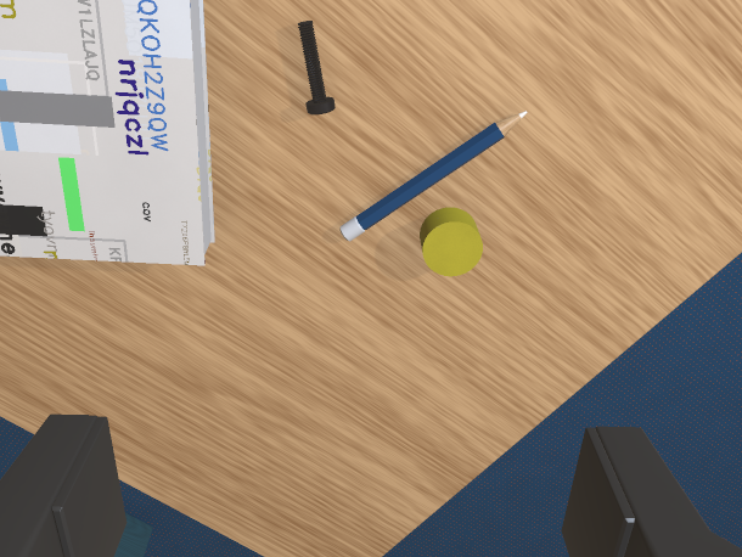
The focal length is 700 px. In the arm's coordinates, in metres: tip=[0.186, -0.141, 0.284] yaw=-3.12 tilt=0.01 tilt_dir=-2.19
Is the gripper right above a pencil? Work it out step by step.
Pencil: at (428, 176)
Spot straight below the gripper: (354, 83)
Offset right in the image: about 0.042 m
Offset up in the image: about -0.048 m
Image right, in the arm's axes = (cos(yaw), sin(yaw)) = (cos(-3.12), sin(-3.12)) = (-1.000, -0.022)
Image up, in the arm's axes = (-sin(yaw), cos(yaw)) = (0.022, -1.000)
Move = offset right * image right + offset up * image up = 0.042 * (-1.000, -0.022) + (-0.048) * (0.022, -1.000) = (-0.043, 0.047) m
New position = tip + move = (0.186, -0.141) + (-0.043, 0.047) = (0.143, -0.094) m
Length of the move = sqrt((-0.043)^2 + 0.047^2) = 0.064 m
Lined up (within 0.02 m)? 0.064 >= 0.02, so no
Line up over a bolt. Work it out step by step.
Bolt: at (314, 72)
Spot straight below the gripper: (354, 83)
Offset right in the image: about -0.020 m
Offset up in the image: about 0.006 m
Image right, in the arm's axes = (cos(yaw), sin(yaw)) = (cos(-3.12), sin(-3.12)) = (-1.000, -0.022)
Image up, in the arm's axes = (-sin(yaw), cos(yaw)) = (0.022, -1.000)
Move = offset right * image right + offset up * image up = -0.020 * (-1.000, -0.022) + 0.006 * (0.022, -1.000) = (0.020, -0.006) m
New position = tip + move = (0.186, -0.141) + (0.020, -0.006) = (0.206, -0.147) m
Length of the move = sqrt(0.020^2 + (-0.006)^2) = 0.021 m
Lined up before the move (within 0.02 m)? 0.021 >= 0.02, so no
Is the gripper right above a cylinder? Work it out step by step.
Cylinder: at (450, 242)
Spot straight below the gripper: (354, 83)
Offset right in the image: about 0.056 m
Offset up in the image: about -0.082 m
Image right, in the arm's axes = (cos(yaw), sin(yaw)) = (cos(-3.12), sin(-3.12)) = (-1.000, -0.022)
Image up, in the arm's axes = (-sin(yaw), cos(yaw)) = (0.022, -1.000)
Move = offset right * image right + offset up * image up = 0.056 * (-1.000, -0.022) + (-0.082) * (0.022, -1.000) = (-0.058, 0.081) m
New position = tip + move = (0.186, -0.141) + (-0.058, 0.081) = (0.128, -0.060) m
Length of the move = sqrt((-0.058)^2 + 0.081^2) = 0.100 m
Lined up (within 0.02 m)? 0.100 >= 0.02, so no
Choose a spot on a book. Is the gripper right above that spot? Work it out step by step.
Book: at (32, 129)
Spot straight below the gripper: (354, 83)
Offset right in the image: about -0.160 m
Offset up in the image: about -0.022 m
Image right, in the arm's axes = (cos(yaw), sin(yaw)) = (cos(-3.12), sin(-3.12)) = (-1.000, -0.022)
Image up, in the arm's axes = (-sin(yaw), cos(yaw)) = (0.022, -1.000)
Move = offset right * image right + offset up * image up = -0.160 * (-1.000, -0.022) + (-0.022) * (0.022, -1.000) = (0.160, 0.026) m
New position = tip + move = (0.186, -0.141) + (0.160, 0.026) = (0.346, -0.115) m
Length of the move = sqrt(0.160^2 + 0.026^2) = 0.162 m
Lined up (within 0.02 m)? 0.162 >= 0.02, so no
